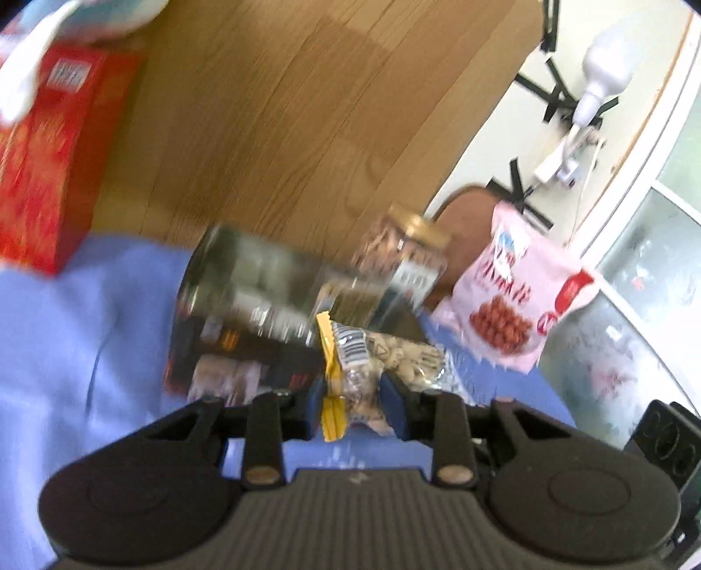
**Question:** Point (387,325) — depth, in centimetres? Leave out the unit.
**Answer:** 34.4

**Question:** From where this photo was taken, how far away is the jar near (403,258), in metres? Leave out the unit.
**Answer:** 0.377

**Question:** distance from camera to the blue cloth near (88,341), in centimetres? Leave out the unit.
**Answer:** 17.9

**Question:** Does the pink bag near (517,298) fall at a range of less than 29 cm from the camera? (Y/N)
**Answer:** N

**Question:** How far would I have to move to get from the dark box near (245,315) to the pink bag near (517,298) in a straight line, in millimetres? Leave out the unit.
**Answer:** 429

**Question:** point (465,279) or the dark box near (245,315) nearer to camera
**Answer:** dark box near (245,315)

